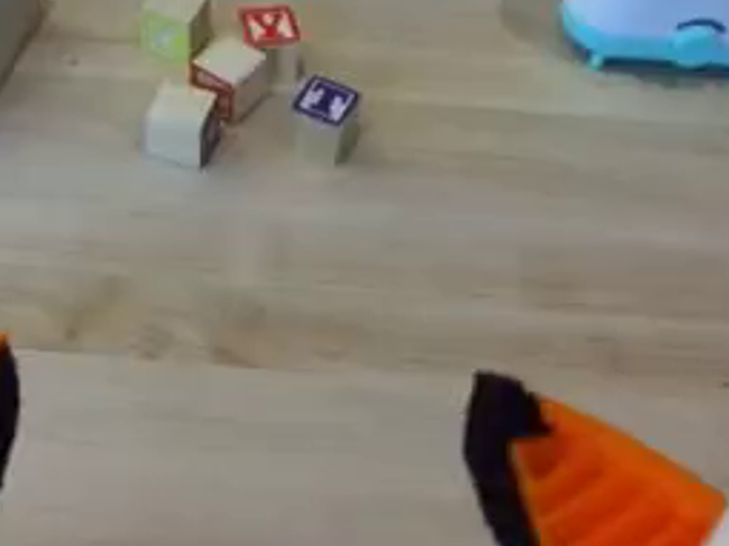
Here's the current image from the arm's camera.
Q: Say the depth of the surface at <593, 167>. [centimetres]
A: 58.9 centimeters
Q: Depth estimate for the surface at <32, 344>, please. [centimetres]
A: 47.0 centimeters
Q: Camera distance of the surface at <490, 192>? [centimetres]
A: 56.7 centimeters
Q: Would you say the surface at <192, 370> sits under 100 centimeters away from the camera? (yes/no)
A: Yes
Q: depth from camera for the surface at <192, 178>
[centimetres]
A: 54.4 centimeters
